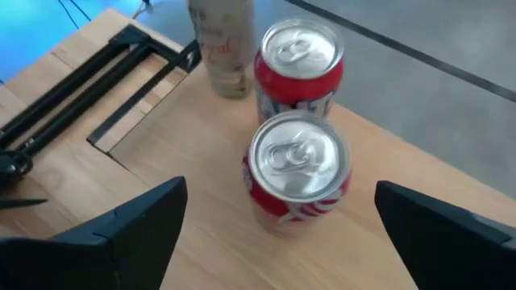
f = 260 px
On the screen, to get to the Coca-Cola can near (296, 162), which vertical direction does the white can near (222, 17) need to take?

down

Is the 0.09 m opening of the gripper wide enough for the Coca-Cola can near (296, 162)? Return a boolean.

True

